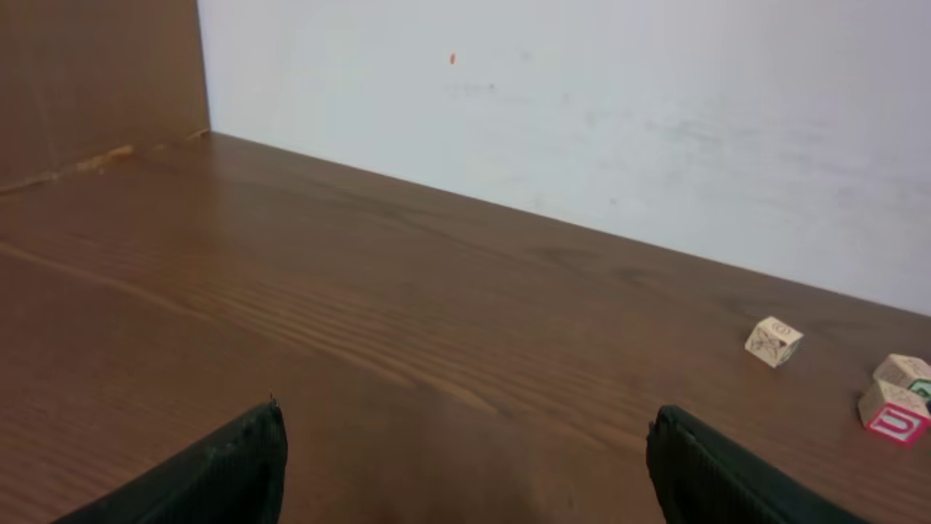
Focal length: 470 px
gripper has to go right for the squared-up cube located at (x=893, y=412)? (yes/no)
Yes
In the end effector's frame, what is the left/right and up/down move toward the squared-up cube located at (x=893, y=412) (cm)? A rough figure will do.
Right 32cm, down 18cm
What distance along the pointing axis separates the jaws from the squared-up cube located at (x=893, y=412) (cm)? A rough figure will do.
About 20cm
